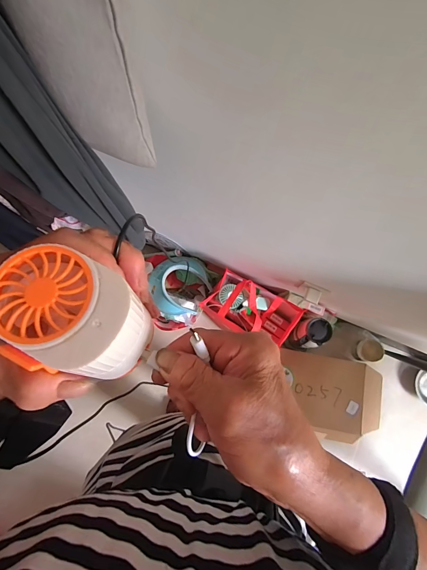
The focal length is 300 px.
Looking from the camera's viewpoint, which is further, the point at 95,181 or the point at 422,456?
the point at 422,456

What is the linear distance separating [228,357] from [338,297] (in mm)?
1199

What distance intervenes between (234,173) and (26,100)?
0.599 metres

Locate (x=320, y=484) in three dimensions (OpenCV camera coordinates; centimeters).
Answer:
(5.5, 10.2, 15.4)

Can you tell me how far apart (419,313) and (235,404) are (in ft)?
3.868

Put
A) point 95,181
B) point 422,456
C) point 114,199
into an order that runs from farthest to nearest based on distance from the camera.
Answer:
point 422,456 → point 114,199 → point 95,181

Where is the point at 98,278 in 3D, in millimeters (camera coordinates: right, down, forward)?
(-55, -3, 143)

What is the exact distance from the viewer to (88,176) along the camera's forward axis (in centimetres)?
46.9

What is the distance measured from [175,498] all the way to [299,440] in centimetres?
14.6

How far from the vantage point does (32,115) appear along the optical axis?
1.166 ft

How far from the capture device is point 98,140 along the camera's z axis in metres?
0.414

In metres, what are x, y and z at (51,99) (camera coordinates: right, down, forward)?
(-0.188, -0.215, 0.346)

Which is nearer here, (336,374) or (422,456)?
(422,456)

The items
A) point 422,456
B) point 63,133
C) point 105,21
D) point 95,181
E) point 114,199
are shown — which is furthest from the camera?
point 422,456

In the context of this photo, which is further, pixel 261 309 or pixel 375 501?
pixel 261 309

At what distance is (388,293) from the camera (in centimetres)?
111.8

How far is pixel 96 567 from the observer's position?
0.170 metres

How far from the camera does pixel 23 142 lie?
0.371 meters

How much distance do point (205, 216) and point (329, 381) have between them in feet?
2.522

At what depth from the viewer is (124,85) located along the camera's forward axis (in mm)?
351

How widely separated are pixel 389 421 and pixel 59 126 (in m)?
1.489

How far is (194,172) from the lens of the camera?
84.2cm

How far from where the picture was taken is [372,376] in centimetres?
113.6
